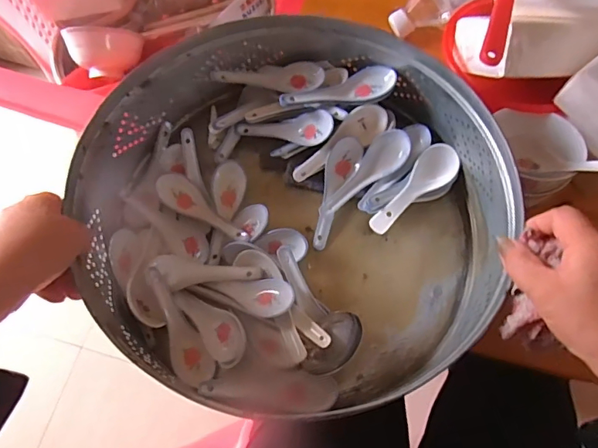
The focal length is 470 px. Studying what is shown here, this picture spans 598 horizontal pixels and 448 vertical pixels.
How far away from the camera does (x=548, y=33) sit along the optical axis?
0.482 meters

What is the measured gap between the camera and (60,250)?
0.361 m

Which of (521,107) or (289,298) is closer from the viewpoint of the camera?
(289,298)

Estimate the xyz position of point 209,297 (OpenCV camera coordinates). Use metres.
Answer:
(-0.091, 0.075, 0.483)

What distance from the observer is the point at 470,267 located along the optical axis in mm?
497

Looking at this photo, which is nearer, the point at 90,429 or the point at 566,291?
the point at 566,291

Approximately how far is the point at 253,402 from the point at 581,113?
425mm

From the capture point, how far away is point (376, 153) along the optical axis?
20.43 inches

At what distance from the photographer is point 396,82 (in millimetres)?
512

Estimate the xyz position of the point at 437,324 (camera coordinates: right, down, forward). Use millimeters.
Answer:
(141, 101, 479)

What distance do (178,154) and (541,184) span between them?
389mm

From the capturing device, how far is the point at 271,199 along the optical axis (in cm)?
55.5

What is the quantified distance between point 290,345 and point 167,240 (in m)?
0.179

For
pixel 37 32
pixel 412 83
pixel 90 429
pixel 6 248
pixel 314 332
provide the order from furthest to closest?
pixel 90 429, pixel 37 32, pixel 412 83, pixel 314 332, pixel 6 248

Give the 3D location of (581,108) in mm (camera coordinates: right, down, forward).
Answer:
(281, -115, 470)

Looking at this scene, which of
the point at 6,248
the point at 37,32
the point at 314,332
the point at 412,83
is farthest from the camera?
the point at 37,32

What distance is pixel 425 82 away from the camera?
499mm

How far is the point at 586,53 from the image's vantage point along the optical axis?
0.510 metres

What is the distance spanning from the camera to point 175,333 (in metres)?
0.468

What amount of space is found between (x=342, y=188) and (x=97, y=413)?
2.542 ft

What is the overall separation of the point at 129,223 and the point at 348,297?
0.255 metres

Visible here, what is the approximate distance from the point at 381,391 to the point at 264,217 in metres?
0.208

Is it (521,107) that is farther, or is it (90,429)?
(90,429)
